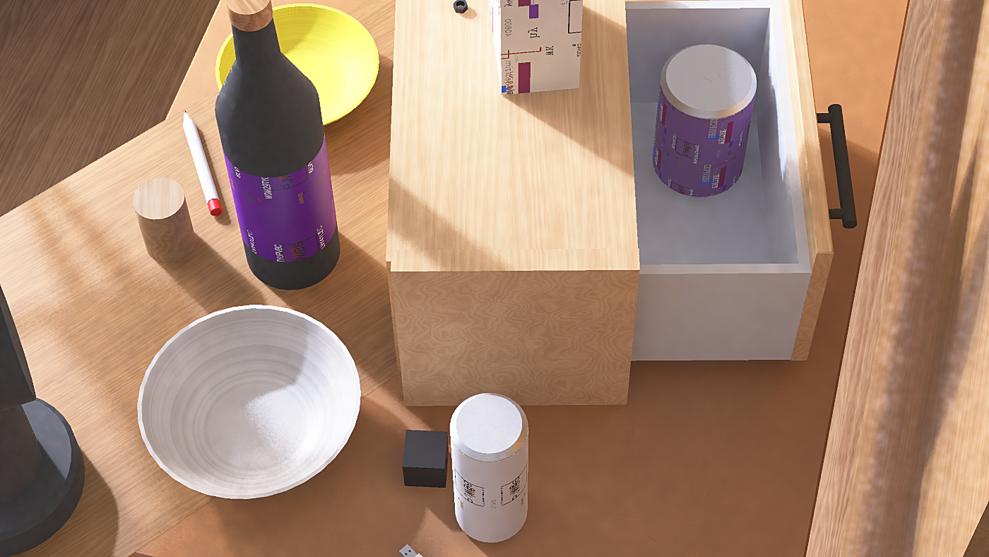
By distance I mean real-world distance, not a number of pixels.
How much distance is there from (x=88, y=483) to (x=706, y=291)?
480 millimetres

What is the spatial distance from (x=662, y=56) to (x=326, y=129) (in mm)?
290

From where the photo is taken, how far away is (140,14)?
2.516 m

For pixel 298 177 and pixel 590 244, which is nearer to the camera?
pixel 590 244

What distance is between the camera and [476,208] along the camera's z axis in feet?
4.231

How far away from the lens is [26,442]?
51.79 inches

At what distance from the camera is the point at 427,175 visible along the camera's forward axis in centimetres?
130.6

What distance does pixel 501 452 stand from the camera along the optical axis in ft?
4.073

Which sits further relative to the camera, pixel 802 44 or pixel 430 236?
pixel 802 44

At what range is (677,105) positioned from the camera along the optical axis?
141.0 centimetres

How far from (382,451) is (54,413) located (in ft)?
0.803

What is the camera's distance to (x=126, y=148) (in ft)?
5.102

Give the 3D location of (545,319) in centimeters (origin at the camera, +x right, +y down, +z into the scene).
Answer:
(3.6, 2.9, 131.1)

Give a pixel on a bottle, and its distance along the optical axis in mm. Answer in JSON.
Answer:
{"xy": [276, 156], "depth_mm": 1330}

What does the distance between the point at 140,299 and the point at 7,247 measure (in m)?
0.124

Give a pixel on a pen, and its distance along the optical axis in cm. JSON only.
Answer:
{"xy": [201, 165], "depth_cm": 153.1}

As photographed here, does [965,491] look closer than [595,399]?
Yes

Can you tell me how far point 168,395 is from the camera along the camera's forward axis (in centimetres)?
139.5

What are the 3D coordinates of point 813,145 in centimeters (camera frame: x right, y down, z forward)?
(23.1, -9.7, 134.2)
